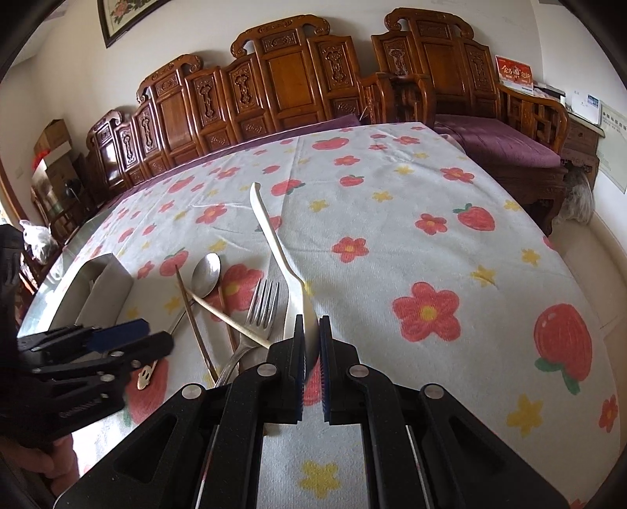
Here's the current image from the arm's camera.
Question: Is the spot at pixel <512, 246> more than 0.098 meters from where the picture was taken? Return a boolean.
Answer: true

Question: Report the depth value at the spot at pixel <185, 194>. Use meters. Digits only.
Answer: 0.462

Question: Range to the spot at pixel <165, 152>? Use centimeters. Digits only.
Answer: 117.4

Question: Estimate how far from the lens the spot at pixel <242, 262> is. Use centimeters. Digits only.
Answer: 25.6

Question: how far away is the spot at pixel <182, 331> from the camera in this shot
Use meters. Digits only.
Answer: 0.205

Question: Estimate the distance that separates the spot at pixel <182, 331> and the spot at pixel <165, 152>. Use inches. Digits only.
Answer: 57.4

